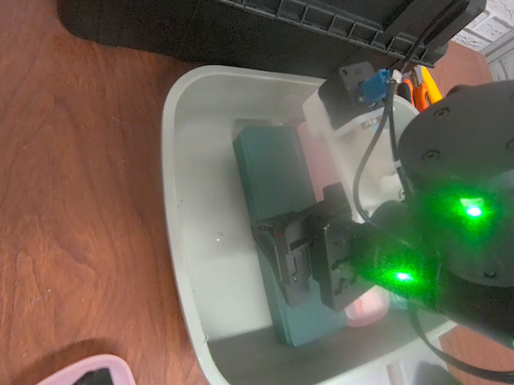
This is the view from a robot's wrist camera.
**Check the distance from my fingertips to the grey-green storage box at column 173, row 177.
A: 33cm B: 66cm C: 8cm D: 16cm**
D

